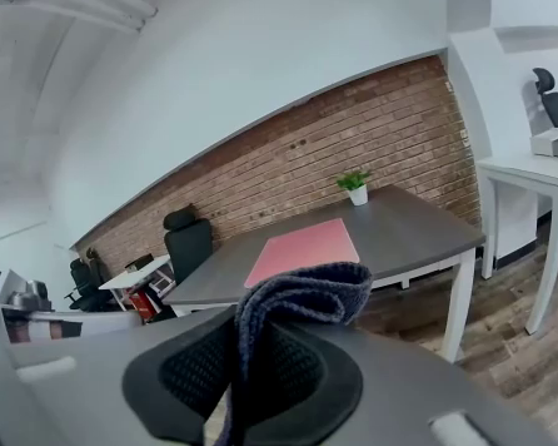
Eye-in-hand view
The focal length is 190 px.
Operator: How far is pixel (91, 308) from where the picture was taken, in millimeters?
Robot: 2064mm
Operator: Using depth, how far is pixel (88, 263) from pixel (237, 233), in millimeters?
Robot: 3269mm
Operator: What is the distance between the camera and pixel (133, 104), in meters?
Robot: 1.137m
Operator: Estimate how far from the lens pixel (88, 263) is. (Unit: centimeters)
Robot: 235.5cm
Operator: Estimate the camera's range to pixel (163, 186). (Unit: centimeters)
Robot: 149.1cm
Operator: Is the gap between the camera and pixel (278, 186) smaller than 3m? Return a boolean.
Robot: True
